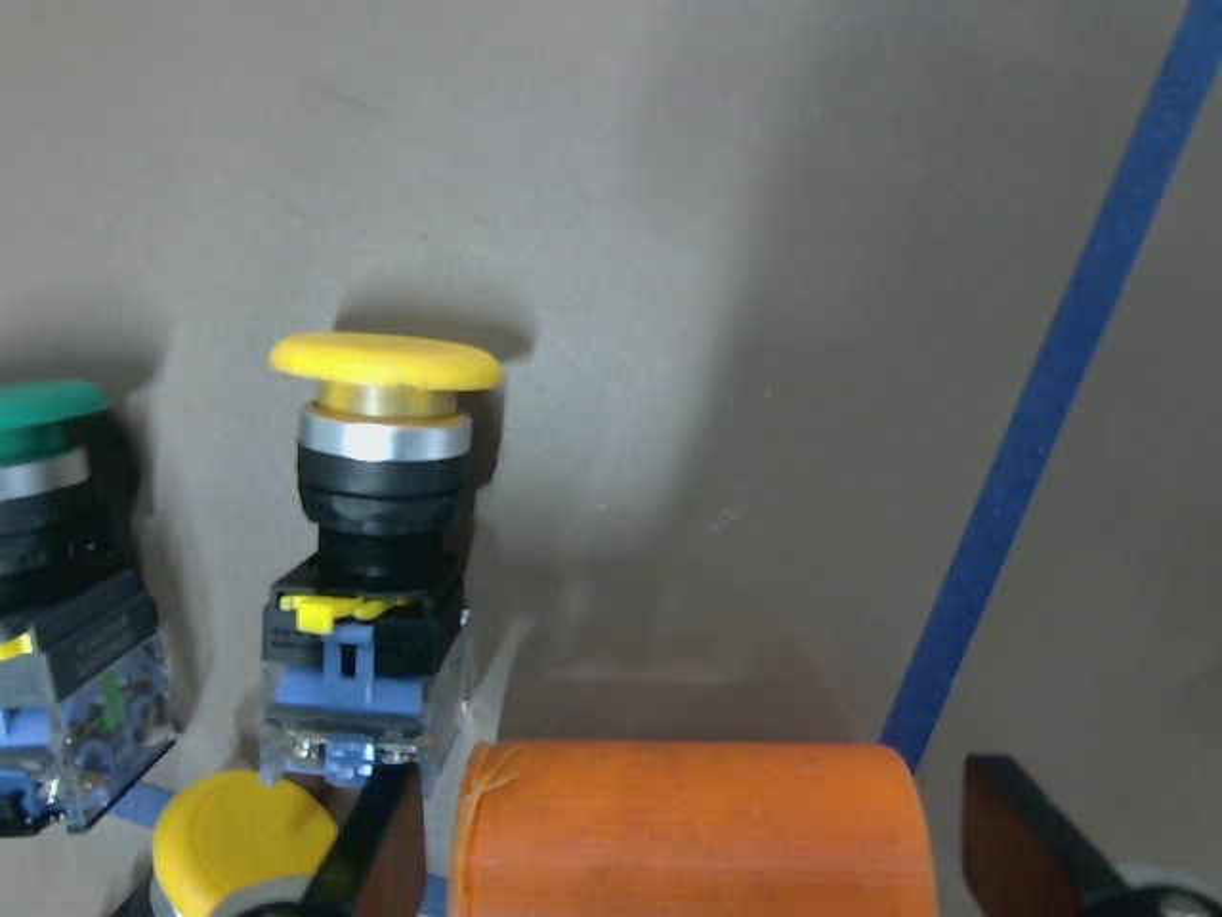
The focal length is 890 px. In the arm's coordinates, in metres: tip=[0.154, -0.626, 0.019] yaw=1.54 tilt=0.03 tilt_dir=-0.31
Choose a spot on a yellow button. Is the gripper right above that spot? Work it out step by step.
Yellow button: pixel (382, 507)
Where the gripper would land: (684, 777)
Gap right in the picture ≈ -0.050 m
Gap up in the picture ≈ 0.051 m
Picture right, in the arm's axes = (cos(yaw), sin(yaw)) = (cos(1.54), sin(1.54)) = (0.031, 1.000)
Picture up, in the arm's axes = (-sin(yaw), cos(yaw)) = (-1.000, 0.031)
Move = gap right × picture right + gap up × picture up = -0.050 × (0.031, 1.000) + 0.051 × (-1.000, 0.031) = (-0.053, -0.048) m
New position = tip + move = (0.154, -0.626) + (-0.053, -0.048) = (0.101, -0.674) m
Distance to move = √((-0.053)² + (-0.048)²) = 0.072 m
Lined up (within 0.02 m)? 0.072 ≥ 0.02, so no
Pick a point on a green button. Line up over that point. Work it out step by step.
Green button: pixel (48, 543)
Where the gripper would land: (684, 777)
Gap right in the picture ≈ -0.111 m
Gap up in the picture ≈ 0.046 m
Picture right, in the arm's axes = (cos(yaw), sin(yaw)) = (cos(1.54), sin(1.54)) = (0.031, 1.000)
Picture up, in the arm's axes = (-sin(yaw), cos(yaw)) = (-1.000, 0.031)
Move = gap right × picture right + gap up × picture up = -0.111 × (0.031, 1.000) + 0.046 × (-1.000, 0.031) = (-0.049, -0.110) m
New position = tip + move = (0.154, -0.626) + (-0.049, -0.110) = (0.105, -0.736) m
Distance to move = √((-0.049)² + (-0.110)²) = 0.120 m
Lined up before the move (within 0.02 m)? 0.120 ≥ 0.02, so no
